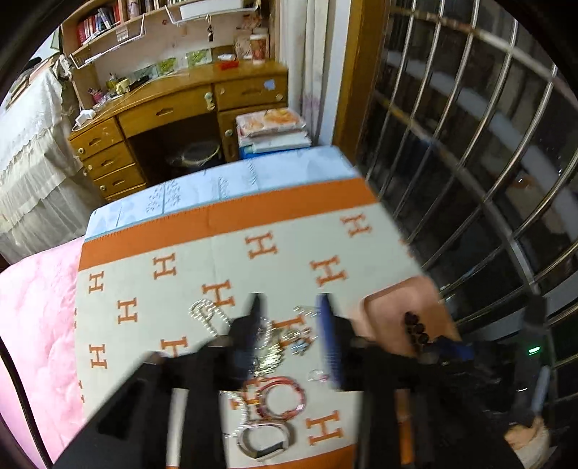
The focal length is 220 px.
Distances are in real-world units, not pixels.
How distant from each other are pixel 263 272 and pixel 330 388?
19.9 centimetres

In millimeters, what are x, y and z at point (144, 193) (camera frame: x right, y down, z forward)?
(-339, -121, 436)

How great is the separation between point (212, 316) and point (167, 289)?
92 mm

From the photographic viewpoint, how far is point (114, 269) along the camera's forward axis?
33.1cm

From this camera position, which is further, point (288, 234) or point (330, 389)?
point (288, 234)

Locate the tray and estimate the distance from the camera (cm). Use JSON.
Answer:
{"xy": [394, 307], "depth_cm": 30.5}

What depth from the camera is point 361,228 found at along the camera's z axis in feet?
1.264

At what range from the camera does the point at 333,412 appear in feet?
0.756

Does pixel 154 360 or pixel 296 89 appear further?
pixel 296 89

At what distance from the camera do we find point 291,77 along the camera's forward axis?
79.7 centimetres

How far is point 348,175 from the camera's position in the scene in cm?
46.2

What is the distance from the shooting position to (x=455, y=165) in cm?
44.2

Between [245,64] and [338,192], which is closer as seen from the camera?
[338,192]

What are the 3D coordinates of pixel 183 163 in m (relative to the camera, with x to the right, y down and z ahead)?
(-0.614, -0.480, 1.145)

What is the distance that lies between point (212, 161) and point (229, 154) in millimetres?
162

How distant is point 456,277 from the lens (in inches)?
20.72

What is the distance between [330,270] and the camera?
13.50 inches

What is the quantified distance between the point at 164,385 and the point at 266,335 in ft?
0.806
